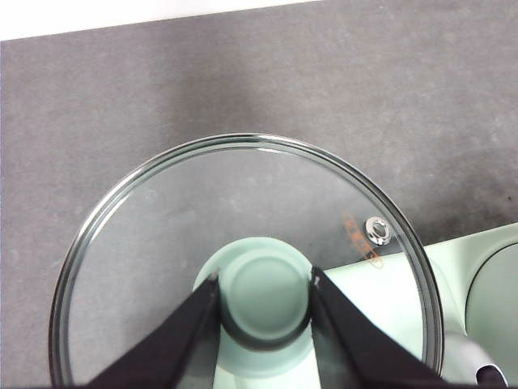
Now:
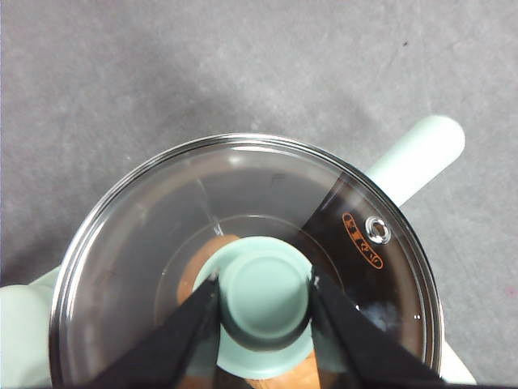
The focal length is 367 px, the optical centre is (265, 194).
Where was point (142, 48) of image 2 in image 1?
[452, 90]
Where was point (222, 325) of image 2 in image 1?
moved
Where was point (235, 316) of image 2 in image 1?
moved
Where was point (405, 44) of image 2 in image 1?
out of view
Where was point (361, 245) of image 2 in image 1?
moved
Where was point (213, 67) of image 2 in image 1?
[506, 125]
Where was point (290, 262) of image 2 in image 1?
moved
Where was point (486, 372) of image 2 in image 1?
out of view
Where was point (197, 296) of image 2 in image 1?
on the gripper
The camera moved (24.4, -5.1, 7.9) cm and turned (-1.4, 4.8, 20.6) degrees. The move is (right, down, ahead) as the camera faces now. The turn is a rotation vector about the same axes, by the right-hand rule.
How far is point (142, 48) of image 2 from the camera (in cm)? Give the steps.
Match in image 1: (452, 90)
Lens distortion: small
With the camera's turn undone = (452, 90) rotated by (1.4, -4.8, -20.6) degrees = (369, 31)
Shift in x = 369 − 142 = 227 px
Pixels from centre = 369 − 265 = 104 px
Depth = (focal length × move right − pixels from centre × move ahead) / shift = (367 × 24.4 − 104 × 7.9) / 227 = (8954.8 − 821.6) / 227 = 8133.2 / 227 = 35.8 cm
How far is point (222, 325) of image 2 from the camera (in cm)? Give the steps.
Match in image 1: it moved, so can't triangulate
Estimated depth ≈ 11.7 cm
